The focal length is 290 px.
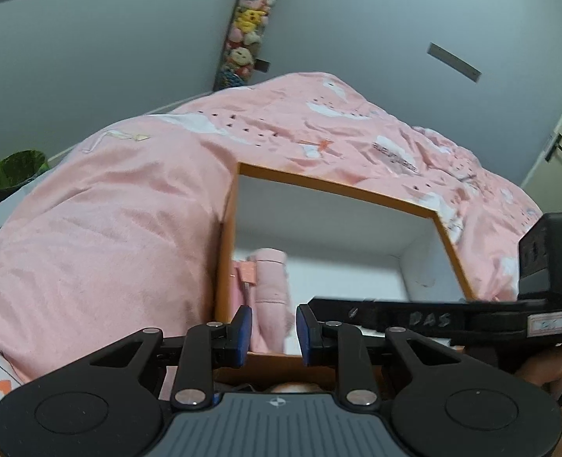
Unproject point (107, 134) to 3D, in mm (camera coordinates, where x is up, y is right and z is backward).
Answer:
(134, -241, -343)

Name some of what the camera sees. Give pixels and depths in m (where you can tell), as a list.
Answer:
- green bin [19, 169]
- pink quilt [119, 216]: 0.240 m
- pink pouch [272, 294]: 0.263 m

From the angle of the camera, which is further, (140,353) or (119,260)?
(119,260)

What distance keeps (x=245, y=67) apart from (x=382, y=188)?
1944mm

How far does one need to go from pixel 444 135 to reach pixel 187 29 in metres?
1.94

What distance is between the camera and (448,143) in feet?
3.95

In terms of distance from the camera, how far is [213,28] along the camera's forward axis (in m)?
1.70

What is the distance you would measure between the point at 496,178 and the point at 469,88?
2.974 feet

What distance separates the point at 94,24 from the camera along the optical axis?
2.893 feet

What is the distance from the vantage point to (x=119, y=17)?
99.0cm

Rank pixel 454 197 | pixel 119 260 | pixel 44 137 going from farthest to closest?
pixel 44 137 > pixel 454 197 > pixel 119 260

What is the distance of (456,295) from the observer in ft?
1.06

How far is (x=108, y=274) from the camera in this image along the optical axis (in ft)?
0.61

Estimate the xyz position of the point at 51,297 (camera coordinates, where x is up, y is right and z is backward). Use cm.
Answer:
(-4.5, -15.5, -14.8)

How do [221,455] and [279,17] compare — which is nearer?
[221,455]

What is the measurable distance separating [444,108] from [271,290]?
216.5 cm

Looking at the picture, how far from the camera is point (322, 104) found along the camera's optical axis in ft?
3.19

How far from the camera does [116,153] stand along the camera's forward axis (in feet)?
1.05
